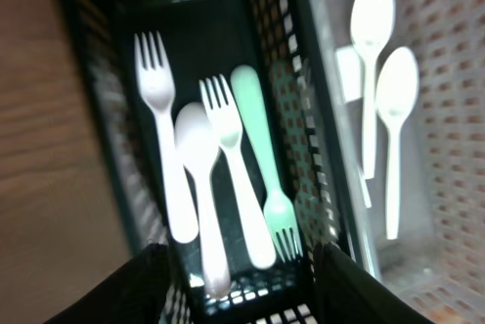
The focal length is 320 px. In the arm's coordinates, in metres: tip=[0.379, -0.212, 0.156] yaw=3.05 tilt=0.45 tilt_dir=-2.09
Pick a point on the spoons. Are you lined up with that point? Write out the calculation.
Spoons: at (397, 86)
Where the gripper would land: (196, 181)
Gap right in the image: about 0.172 m
Gap up in the image: about 0.080 m
Image right, in the arm's axes = (cos(yaw), sin(yaw)) = (cos(3.05), sin(3.05)) = (-0.996, 0.091)
Image up, in the arm's axes = (-sin(yaw), cos(yaw)) = (-0.091, -0.996)
Move = gap right * image right + gap up * image up = 0.172 * (-0.996, 0.091) + 0.080 * (-0.091, -0.996) = (-0.179, -0.064) m
New position = tip + move = (0.379, -0.212) + (-0.179, -0.064) = (0.200, -0.276) m
Length of the move = sqrt((-0.179)^2 + (-0.064)^2) = 0.190 m
Lined up (within 0.02 m)? 0.190 >= 0.02, so no
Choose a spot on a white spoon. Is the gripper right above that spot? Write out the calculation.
White spoon: at (199, 187)
Where the gripper would land: (196, 181)
Gap right in the image: about 0.003 m
Gap up in the image: about -0.005 m
Image right, in the arm's axes = (cos(yaw), sin(yaw)) = (cos(3.05), sin(3.05)) = (-0.996, 0.091)
Image up, in the arm's axes = (-sin(yaw), cos(yaw)) = (-0.091, -0.996)
Move = gap right * image right + gap up * image up = 0.003 * (-0.996, 0.091) + (-0.005) * (-0.091, -0.996) = (-0.003, 0.005) m
New position = tip + move = (0.379, -0.212) + (-0.003, 0.005) = (0.376, -0.207) m
Length of the move = sqrt((-0.003)^2 + 0.005^2) = 0.006 m
Lined up (within 0.02 m)? 0.006 < 0.02, so yes
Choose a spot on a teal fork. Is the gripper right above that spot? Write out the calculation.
Teal fork: at (264, 158)
Where the gripper would land: (196, 181)
Gap right in the image: about 0.053 m
Gap up in the image: about 0.019 m
Image right, in the arm's axes = (cos(yaw), sin(yaw)) = (cos(3.05), sin(3.05)) = (-0.996, 0.091)
Image up, in the arm's axes = (-sin(yaw), cos(yaw)) = (-0.091, -0.996)
Move = gap right * image right + gap up * image up = 0.053 * (-0.996, 0.091) + 0.019 * (-0.091, -0.996) = (-0.055, -0.014) m
New position = tip + move = (0.379, -0.212) + (-0.055, -0.014) = (0.324, -0.226) m
Length of the move = sqrt((-0.055)^2 + (-0.014)^2) = 0.057 m
Lined up (within 0.02 m)? 0.057 >= 0.02, so no
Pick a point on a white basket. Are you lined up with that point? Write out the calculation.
White basket: at (470, 167)
Where the gripper would land: (196, 181)
Gap right in the image: about 0.211 m
Gap up in the image: about 0.013 m
Image right, in the arm's axes = (cos(yaw), sin(yaw)) = (cos(3.05), sin(3.05)) = (-0.996, 0.091)
Image up, in the arm's axes = (-sin(yaw), cos(yaw)) = (-0.091, -0.996)
Move = gap right * image right + gap up * image up = 0.211 * (-0.996, 0.091) + 0.013 * (-0.091, -0.996) = (-0.211, 0.006) m
New position = tip + move = (0.379, -0.212) + (-0.211, 0.006) = (0.168, -0.206) m
Length of the move = sqrt((-0.211)^2 + 0.006^2) = 0.211 m
Lined up (within 0.02 m)? 0.211 >= 0.02, so no
